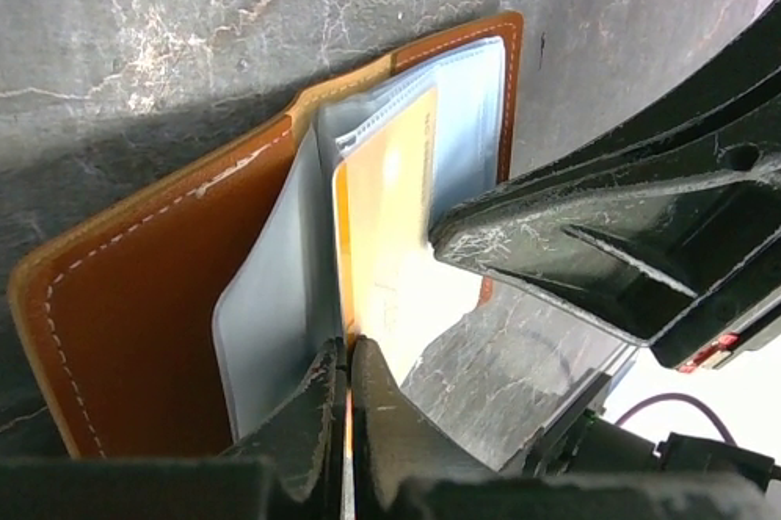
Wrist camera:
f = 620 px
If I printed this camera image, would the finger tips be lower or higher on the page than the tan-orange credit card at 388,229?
In the camera image, the finger tips appear lower than the tan-orange credit card at 388,229.

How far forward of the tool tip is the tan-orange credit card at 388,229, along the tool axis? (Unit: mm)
26 millimeters ahead.

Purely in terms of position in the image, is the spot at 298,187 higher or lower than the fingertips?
In the image, the spot at 298,187 appears higher than the fingertips.

